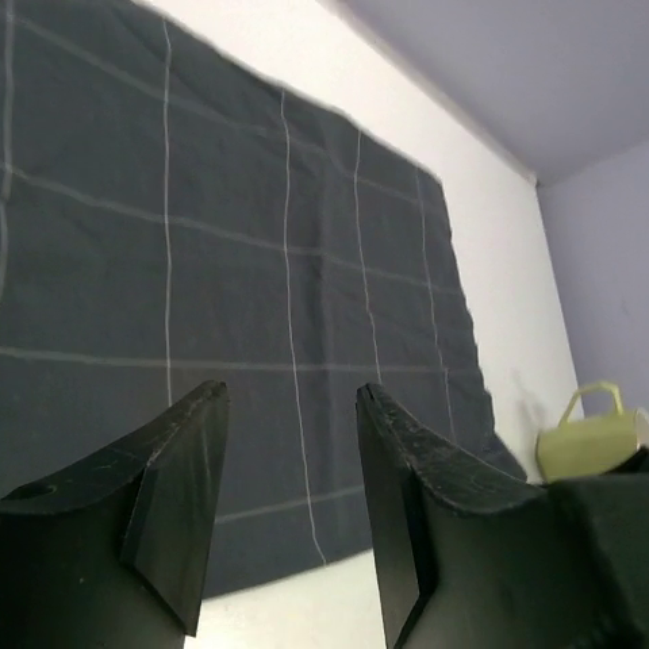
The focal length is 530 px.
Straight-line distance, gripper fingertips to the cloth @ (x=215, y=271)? 0.206 m.
